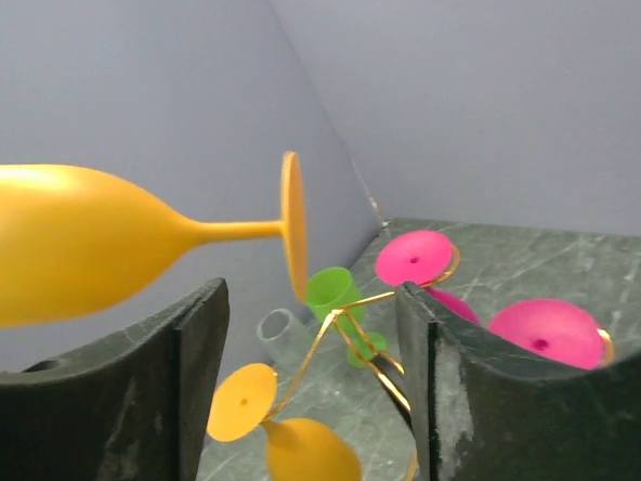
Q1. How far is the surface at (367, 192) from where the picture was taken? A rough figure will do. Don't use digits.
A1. forty inches

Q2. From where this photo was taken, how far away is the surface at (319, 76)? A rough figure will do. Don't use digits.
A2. thirty-three inches

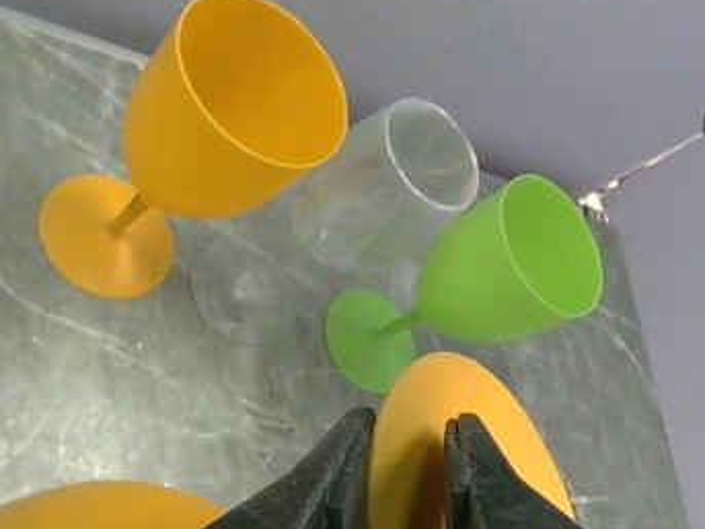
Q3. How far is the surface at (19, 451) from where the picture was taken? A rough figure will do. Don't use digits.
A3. fifteen inches

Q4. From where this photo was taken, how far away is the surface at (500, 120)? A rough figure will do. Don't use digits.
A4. twenty-seven inches

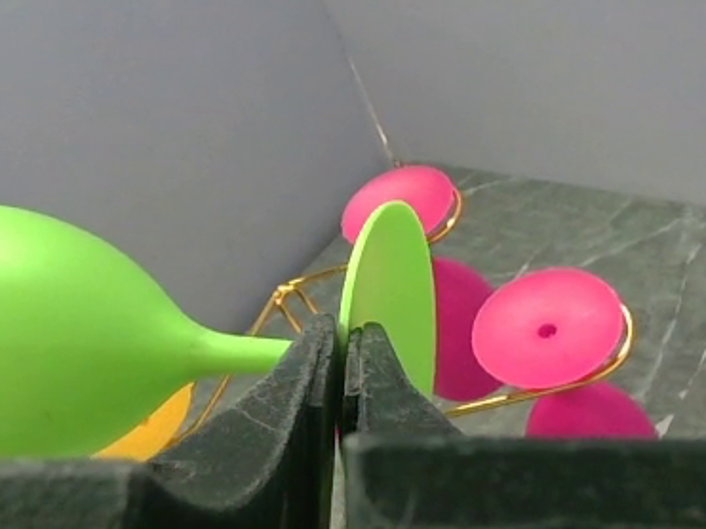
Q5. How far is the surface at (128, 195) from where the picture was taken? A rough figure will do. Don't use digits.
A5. thirty-three inches

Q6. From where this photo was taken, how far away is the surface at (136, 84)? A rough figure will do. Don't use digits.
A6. thirty-two inches

